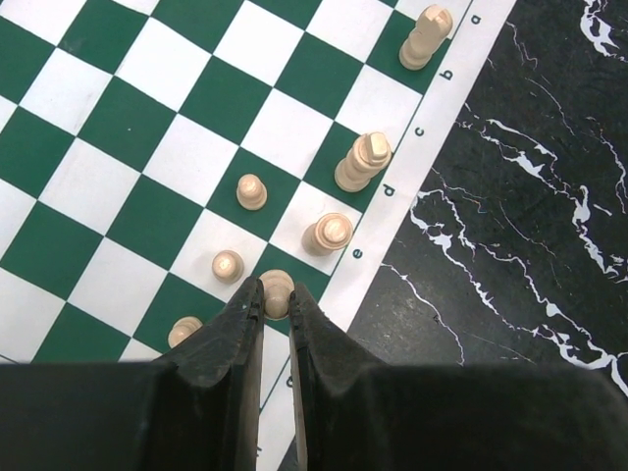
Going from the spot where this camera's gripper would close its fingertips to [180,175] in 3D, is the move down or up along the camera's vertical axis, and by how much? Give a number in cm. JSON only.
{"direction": "up", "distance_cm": 5.0}

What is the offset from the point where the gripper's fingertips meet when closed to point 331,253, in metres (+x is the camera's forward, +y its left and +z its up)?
(0.072, -0.022, 0.010)

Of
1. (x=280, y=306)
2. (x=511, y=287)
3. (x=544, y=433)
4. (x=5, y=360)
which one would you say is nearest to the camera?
(x=544, y=433)

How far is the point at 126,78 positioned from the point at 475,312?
8.69 inches

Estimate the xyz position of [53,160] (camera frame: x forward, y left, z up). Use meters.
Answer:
(0.206, 0.133, 0.038)

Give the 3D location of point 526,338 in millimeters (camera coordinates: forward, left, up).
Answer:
(231, -112, -54)

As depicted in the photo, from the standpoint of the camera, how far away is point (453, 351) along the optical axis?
22.5 centimetres

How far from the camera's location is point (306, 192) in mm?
222

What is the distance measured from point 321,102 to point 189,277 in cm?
11.5

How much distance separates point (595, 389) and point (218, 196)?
0.197 metres

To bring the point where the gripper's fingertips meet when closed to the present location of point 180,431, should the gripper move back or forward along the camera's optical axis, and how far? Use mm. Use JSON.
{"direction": "back", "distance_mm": 105}

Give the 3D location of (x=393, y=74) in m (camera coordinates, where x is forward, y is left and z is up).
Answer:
(0.235, -0.043, 0.088)

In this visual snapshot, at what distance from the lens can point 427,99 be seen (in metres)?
0.237

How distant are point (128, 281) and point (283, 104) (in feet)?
0.398

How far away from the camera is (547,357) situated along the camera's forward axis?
23.1 cm

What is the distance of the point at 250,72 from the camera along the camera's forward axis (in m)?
0.225

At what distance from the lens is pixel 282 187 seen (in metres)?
0.221

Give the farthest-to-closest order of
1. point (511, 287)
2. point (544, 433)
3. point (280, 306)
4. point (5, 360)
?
point (511, 287) → point (5, 360) → point (280, 306) → point (544, 433)

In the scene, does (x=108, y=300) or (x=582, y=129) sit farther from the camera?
(x=582, y=129)

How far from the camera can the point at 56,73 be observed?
210mm

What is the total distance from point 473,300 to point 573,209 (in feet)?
0.254

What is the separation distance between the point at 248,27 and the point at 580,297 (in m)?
0.231

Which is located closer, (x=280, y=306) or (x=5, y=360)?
(x=280, y=306)

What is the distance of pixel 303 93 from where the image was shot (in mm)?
227

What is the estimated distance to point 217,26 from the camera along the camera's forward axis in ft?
0.736

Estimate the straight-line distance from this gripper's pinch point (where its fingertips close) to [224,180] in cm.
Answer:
8.9
